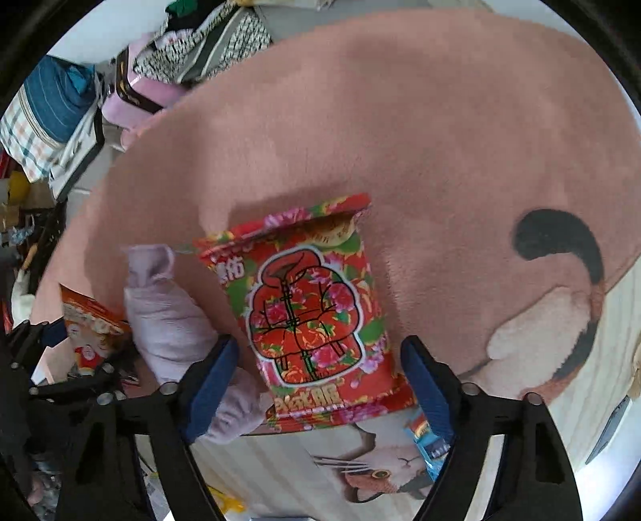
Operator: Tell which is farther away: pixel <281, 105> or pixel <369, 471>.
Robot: I'd go with pixel <369, 471>.
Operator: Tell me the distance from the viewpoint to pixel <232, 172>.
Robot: It's roughly 12.9 centimeters from the lens.
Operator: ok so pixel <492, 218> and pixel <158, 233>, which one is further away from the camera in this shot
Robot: It would be pixel <158, 233>.
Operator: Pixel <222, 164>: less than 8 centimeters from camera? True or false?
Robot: False
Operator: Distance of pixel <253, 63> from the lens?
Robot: The depth is 11.3 centimeters.
